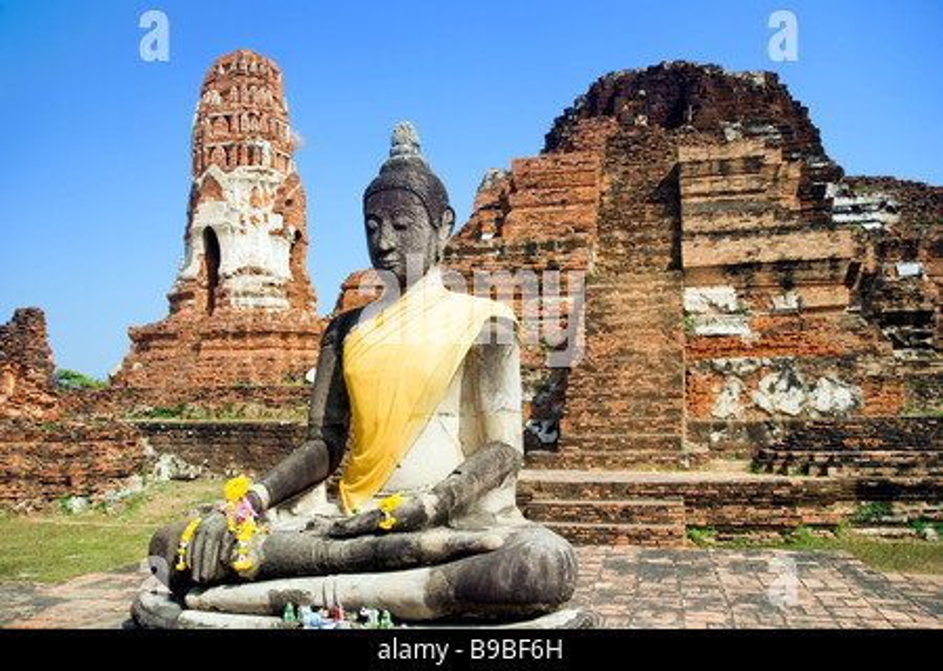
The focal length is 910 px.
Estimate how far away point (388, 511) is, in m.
4.059
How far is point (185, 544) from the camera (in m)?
4.359
